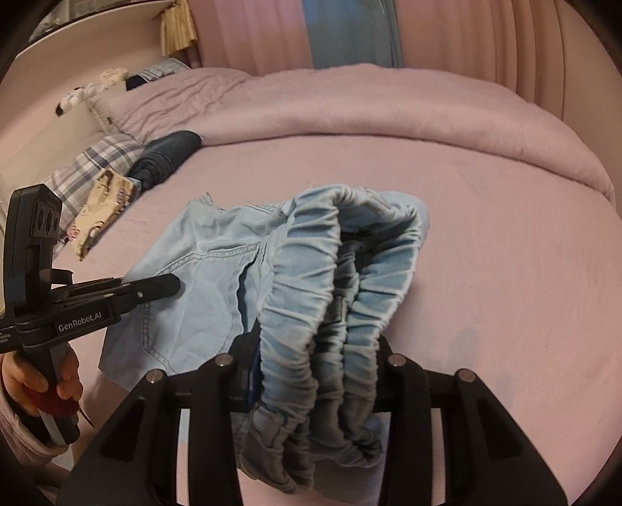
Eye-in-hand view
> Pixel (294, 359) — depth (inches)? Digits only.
2.7
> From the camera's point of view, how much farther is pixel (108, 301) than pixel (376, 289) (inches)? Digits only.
0.9
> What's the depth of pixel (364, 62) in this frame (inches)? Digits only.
34.4
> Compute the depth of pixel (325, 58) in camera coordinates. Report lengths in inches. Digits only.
36.4
